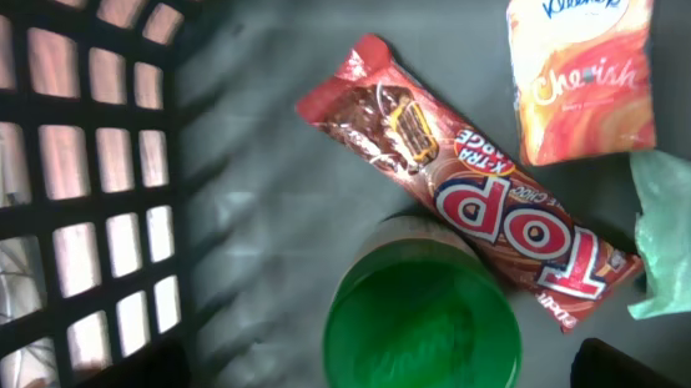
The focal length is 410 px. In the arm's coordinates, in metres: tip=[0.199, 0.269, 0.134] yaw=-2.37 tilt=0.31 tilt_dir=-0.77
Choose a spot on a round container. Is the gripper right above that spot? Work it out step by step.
Round container: pixel (422, 336)
Going straight down, the gripper lands at: (375, 310)
Offset right in the picture ≈ 0.014 m
Offset up in the picture ≈ -0.008 m
Picture right, in the arm's axes = (cos(yaw), sin(yaw)) = (cos(-2.37), sin(-2.37)) = (-0.717, -0.697)
Picture up, in the arm's axes = (-sin(yaw), cos(yaw)) = (0.697, -0.717)
Move = offset right * picture right + offset up * picture up = 0.014 * (-0.717, -0.697) + (-0.008) * (0.697, -0.717) = (-0.016, -0.004) m
Target = tip + move = (0.199, 0.269) + (-0.016, -0.004) = (0.183, 0.265) m
Length of the move = sqrt((-0.016)^2 + (-0.004)^2) = 0.016 m
Lined up (within 0.02 m)? 0.016 < 0.02, so yes
